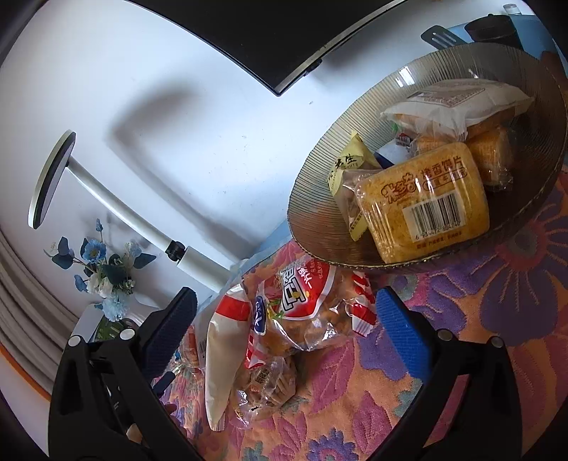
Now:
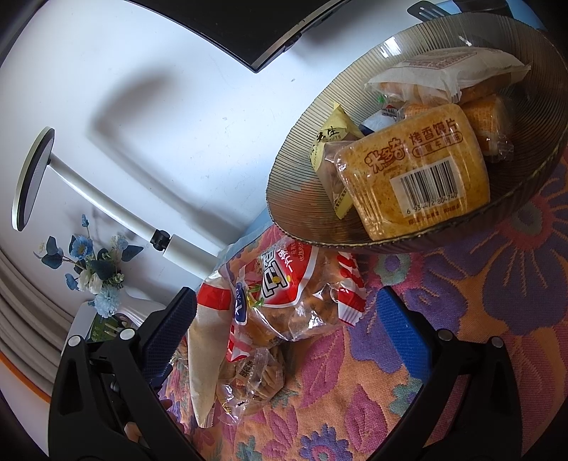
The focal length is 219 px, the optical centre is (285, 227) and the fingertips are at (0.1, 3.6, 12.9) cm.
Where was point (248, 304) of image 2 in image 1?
[268, 316]
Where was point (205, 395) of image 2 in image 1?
[220, 400]
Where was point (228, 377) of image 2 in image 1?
[242, 383]
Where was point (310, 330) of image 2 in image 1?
[324, 341]
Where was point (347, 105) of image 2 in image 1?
[363, 131]
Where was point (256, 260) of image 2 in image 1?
[275, 276]
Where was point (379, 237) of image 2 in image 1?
[390, 260]
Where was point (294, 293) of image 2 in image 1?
[312, 307]
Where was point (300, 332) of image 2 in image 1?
[316, 342]
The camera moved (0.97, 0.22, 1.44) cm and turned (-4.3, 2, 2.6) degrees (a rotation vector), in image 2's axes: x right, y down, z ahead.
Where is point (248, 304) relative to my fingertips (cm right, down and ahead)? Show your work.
Same point in image 1: (268, 316)
Lens distortion: too large to triangulate
Estimated depth ~ 14.5 cm
Right of the camera ~ -2.6 cm
Down from the camera ~ 5.3 cm
Offset = (right, down, depth) - fingertips = (-2.6, 5.3, 14.5) - (0.1, 3.6, 12.9) = (-2.7, 1.7, 1.6) cm
Between the fingers? no
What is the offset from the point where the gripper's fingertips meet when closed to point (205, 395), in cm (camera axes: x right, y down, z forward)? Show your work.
Same point in image 1: (220, 400)
Lens distortion: too large to triangulate
Estimated depth ~ 12.0 cm
Right of the camera ~ -6.0 cm
Down from the camera ~ 12.6 cm
Offset = (right, down, depth) - fingertips = (-6.0, 12.6, 12.0) - (0.1, 3.6, 12.9) = (-6.1, 9.0, -0.9) cm
Between the fingers? no
